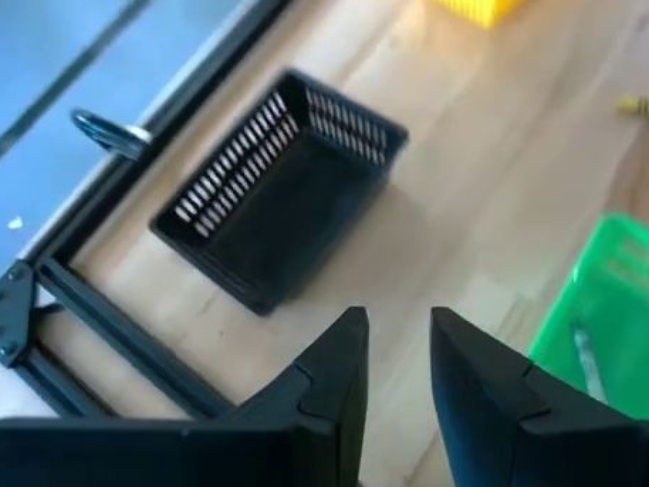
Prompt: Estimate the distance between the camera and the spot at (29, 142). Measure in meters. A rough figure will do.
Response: 1.64 meters or so.

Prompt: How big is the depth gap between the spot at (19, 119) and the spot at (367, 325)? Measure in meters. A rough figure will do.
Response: Something like 1.59 meters.

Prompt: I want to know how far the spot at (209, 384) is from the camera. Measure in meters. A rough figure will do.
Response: I'd estimate 0.33 meters.

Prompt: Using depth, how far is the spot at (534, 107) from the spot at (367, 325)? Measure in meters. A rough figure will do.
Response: 0.33 meters or so.

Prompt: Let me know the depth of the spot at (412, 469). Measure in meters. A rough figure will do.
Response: Its depth is about 0.28 meters.

